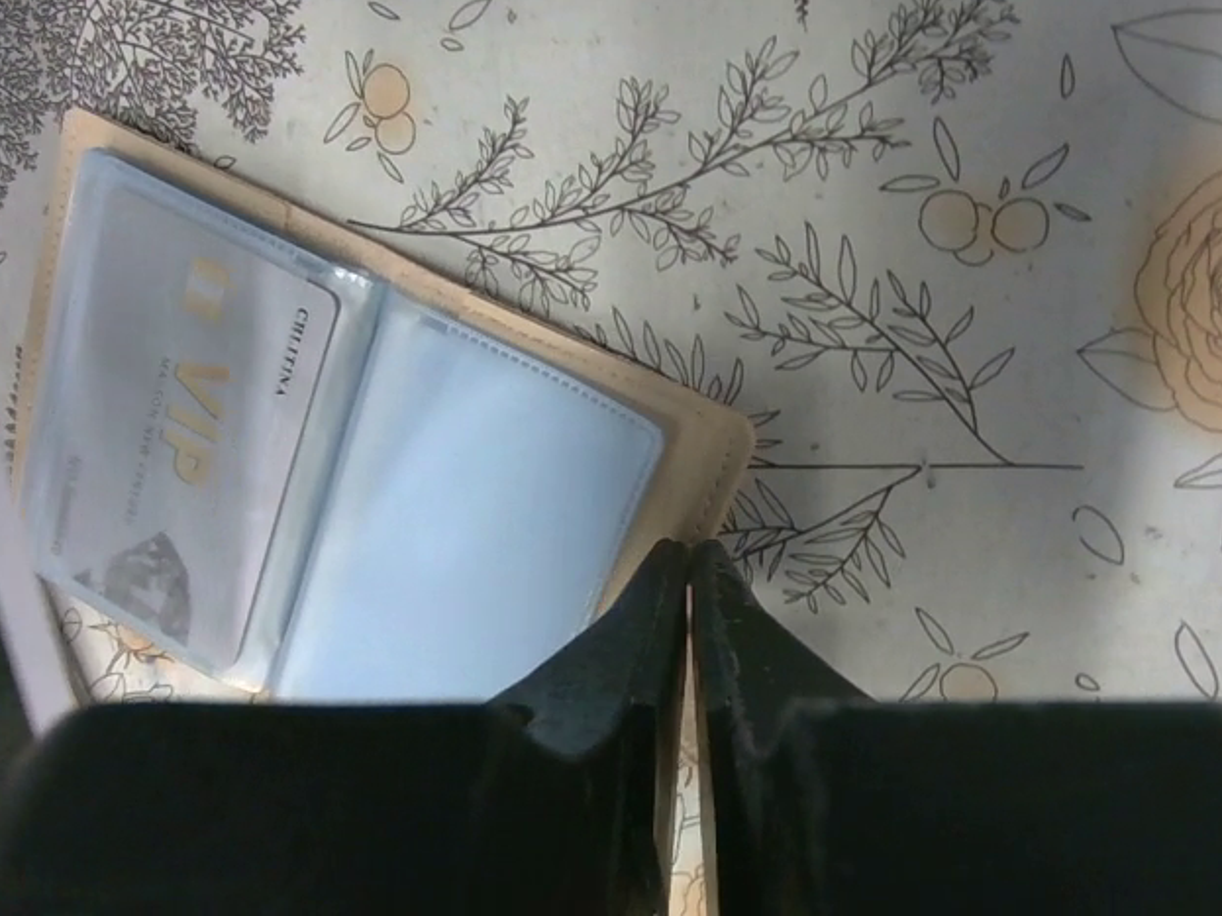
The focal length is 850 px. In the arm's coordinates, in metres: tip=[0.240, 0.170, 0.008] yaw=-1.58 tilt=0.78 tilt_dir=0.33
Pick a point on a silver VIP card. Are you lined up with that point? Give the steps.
Silver VIP card: pixel (191, 326)
Going straight down, the gripper lands at: (697, 551)
Error right in the picture ≈ -0.112 m
Error up in the picture ≈ 0.041 m
Picture right, in the arm's axes = (cos(yaw), sin(yaw)) = (cos(-1.58), sin(-1.58)) = (-0.009, -1.000)
Picture up, in the arm's axes = (-sin(yaw), cos(yaw)) = (1.000, -0.009)
Move = error right × picture right + error up × picture up = -0.112 × (-0.009, -1.000) + 0.041 × (1.000, -0.009) = (0.042, 0.112) m
New position = tip + move = (0.240, 0.170) + (0.042, 0.112) = (0.282, 0.282) m
Length of the move = √(0.042² + 0.112²) = 0.120 m
Lined up (within 0.02 m)? 0.120 ≥ 0.02, so no
